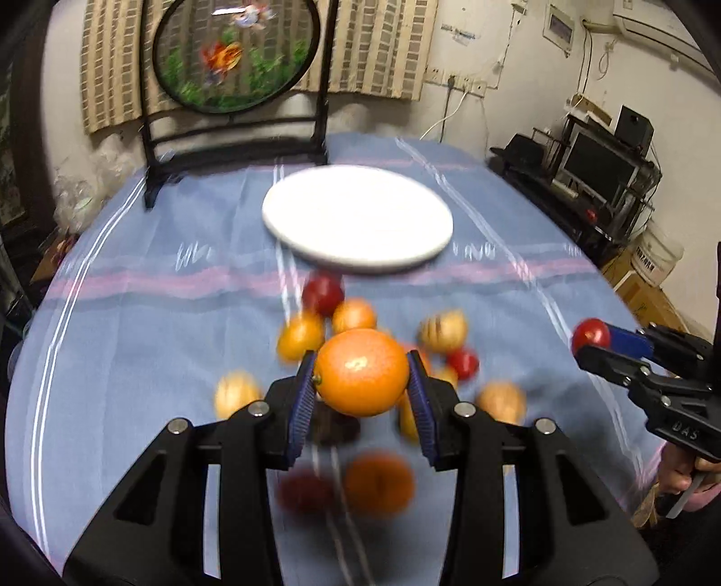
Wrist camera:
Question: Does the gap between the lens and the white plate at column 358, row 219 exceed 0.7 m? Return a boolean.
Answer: False

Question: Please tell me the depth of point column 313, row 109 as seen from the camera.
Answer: About 0.957 m.

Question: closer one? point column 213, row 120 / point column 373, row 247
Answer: Point column 373, row 247.

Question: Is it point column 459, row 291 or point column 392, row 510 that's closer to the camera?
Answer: Point column 392, row 510.

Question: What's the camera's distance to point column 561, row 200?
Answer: About 0.874 m.

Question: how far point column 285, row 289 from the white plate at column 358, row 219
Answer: About 0.160 m.

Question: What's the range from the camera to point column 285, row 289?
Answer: About 0.279 m.

